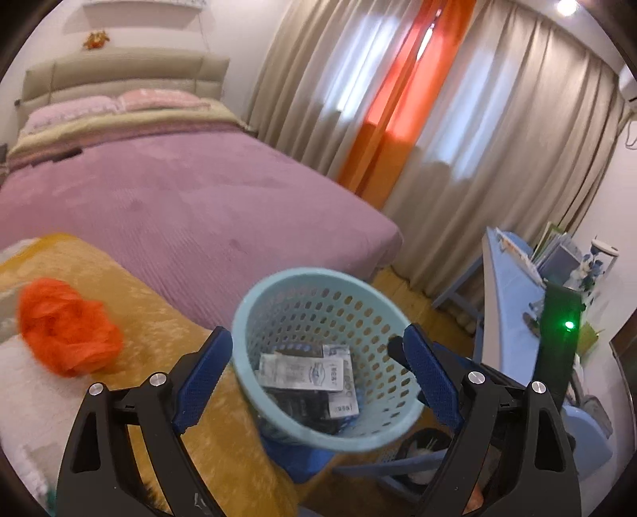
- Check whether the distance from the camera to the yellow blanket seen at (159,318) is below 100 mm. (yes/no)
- No
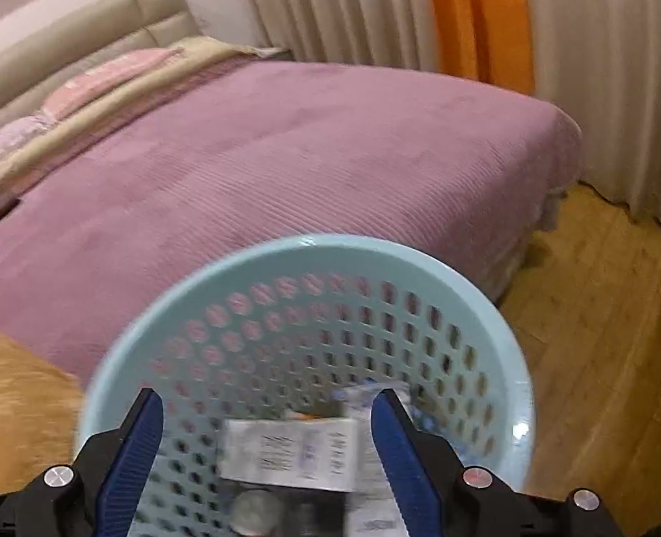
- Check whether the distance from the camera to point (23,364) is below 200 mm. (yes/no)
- No
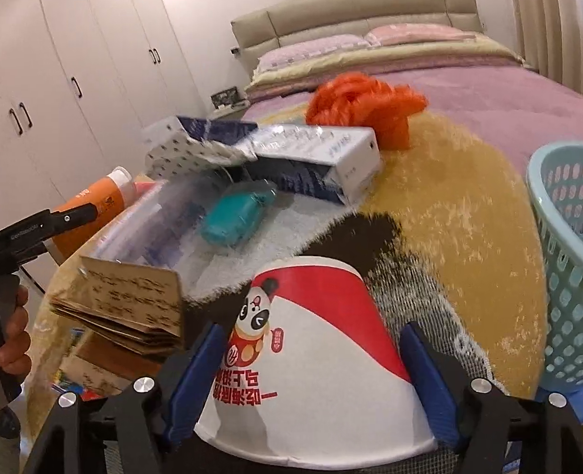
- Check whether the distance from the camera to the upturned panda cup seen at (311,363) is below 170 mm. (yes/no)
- Yes
